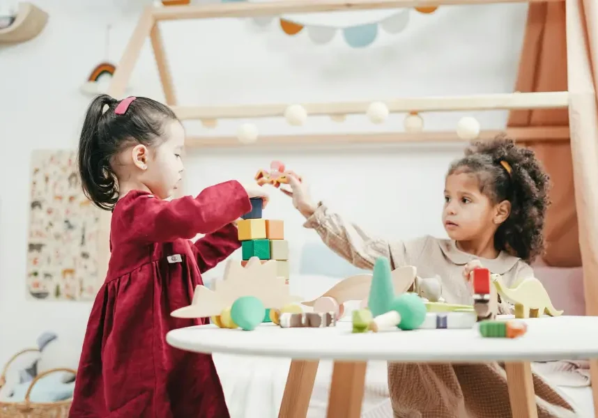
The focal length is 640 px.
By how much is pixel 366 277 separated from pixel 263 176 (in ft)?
0.79

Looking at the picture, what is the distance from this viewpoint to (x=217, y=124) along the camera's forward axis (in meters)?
1.84

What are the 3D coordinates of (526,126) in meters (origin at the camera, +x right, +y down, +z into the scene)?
(0.64, -0.23, 1.78)

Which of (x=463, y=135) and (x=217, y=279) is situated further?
(x=463, y=135)

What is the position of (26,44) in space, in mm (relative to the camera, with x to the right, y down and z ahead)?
(-942, -570, 2197)

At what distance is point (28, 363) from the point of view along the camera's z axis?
2021 mm

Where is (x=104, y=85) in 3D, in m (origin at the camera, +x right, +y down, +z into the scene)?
(-0.64, -0.41, 2.09)

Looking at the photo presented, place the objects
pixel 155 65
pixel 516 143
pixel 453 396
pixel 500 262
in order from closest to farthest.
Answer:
pixel 453 396
pixel 500 262
pixel 516 143
pixel 155 65

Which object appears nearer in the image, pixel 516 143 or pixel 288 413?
pixel 288 413

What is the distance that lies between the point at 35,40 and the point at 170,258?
1.59m

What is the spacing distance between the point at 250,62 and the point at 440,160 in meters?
0.68

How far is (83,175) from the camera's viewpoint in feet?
3.34

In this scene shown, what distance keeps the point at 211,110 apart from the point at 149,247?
26.5 inches

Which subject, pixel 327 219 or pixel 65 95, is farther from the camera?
pixel 65 95

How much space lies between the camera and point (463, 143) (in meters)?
1.87

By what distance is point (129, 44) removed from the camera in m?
1.65

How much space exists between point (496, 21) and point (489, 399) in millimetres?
1204

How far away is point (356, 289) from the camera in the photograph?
92 cm

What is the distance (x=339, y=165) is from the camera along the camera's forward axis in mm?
1952

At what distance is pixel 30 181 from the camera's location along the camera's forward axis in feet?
7.03

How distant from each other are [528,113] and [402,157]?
0.38m

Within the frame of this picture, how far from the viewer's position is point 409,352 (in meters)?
0.50

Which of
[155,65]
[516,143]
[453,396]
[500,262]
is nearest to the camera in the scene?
[453,396]
